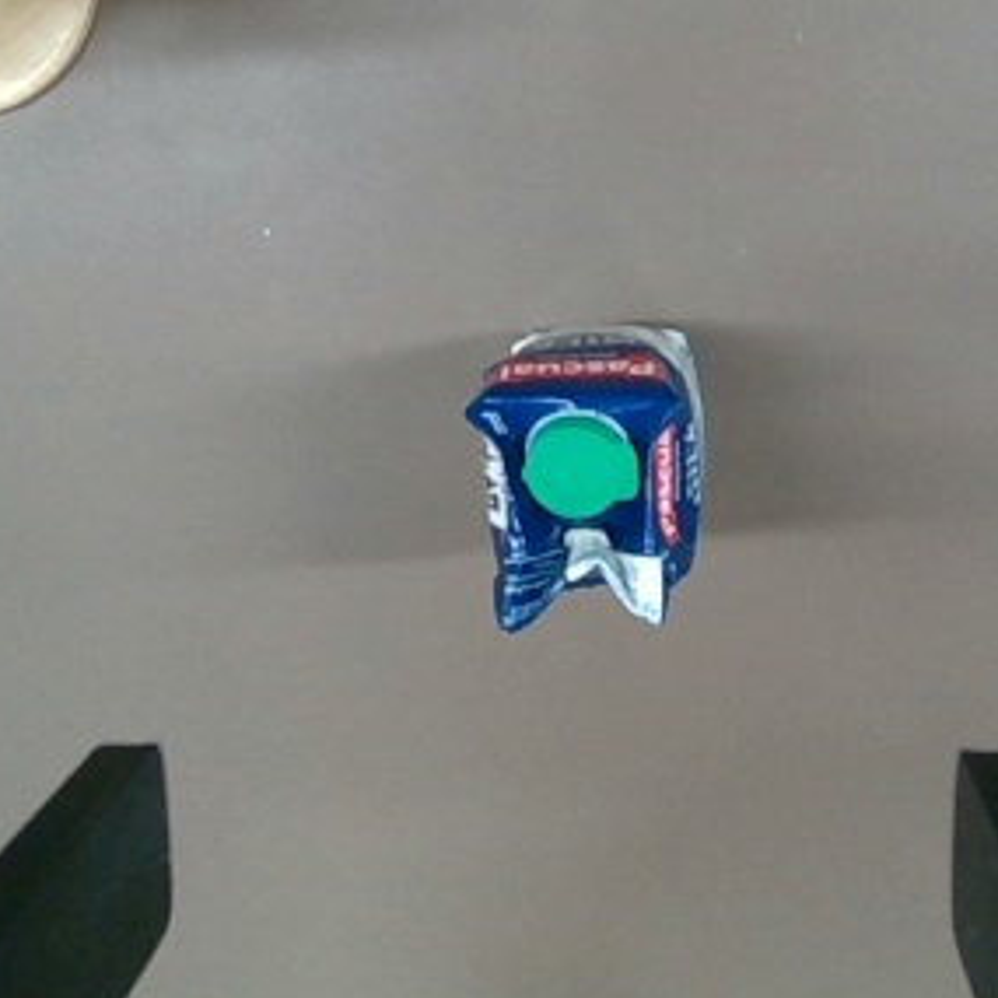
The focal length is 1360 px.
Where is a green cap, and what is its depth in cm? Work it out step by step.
Location: (583, 463)
Edge pixels: (528, 488), (628, 438)
Apparent size = sqrt((628 - 528)^2 + (488 - 438)^2) = 112 px
True size: about 3.5 cm
Distance from the camera = focal length * true size / apparent size = 1360 * 3.5 / 112 = 42.5 cm
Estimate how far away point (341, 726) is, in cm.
62.2
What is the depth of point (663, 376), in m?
0.435
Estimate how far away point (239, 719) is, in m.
0.621
